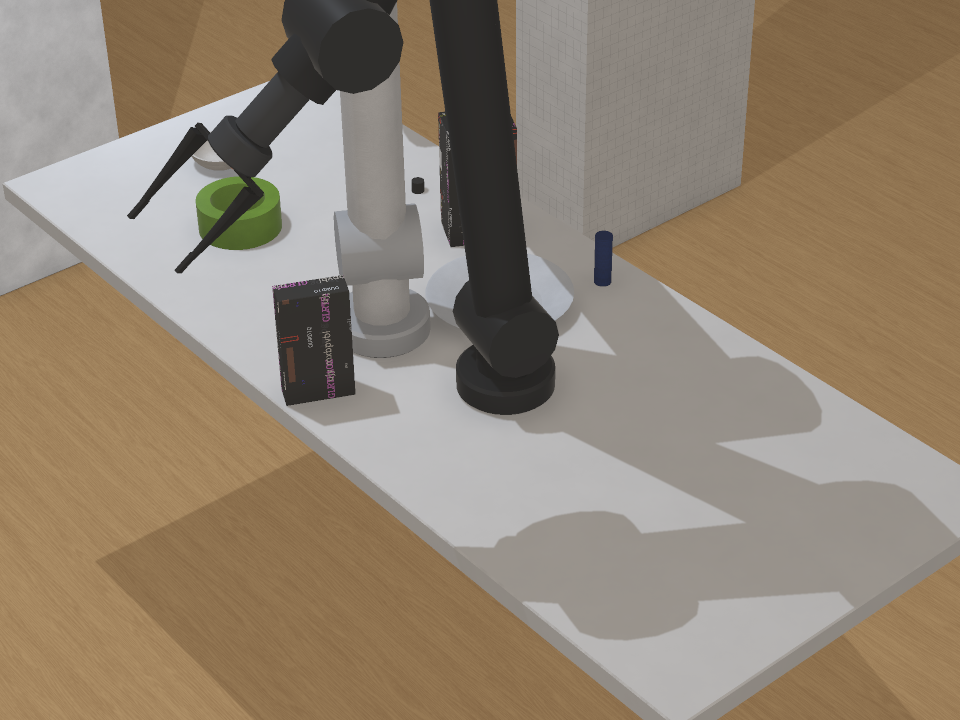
How far does the box at (314,339) lie from the point of view of this shot (feet)? No need to be exact.
=> 8 ft
Report the depth value at the cylinder at (603,258). (in feet) No need to be exact.
=> 9 ft
depth from camera for the point at (344,279)
(in feet) No need to be exact.
=> 8 ft
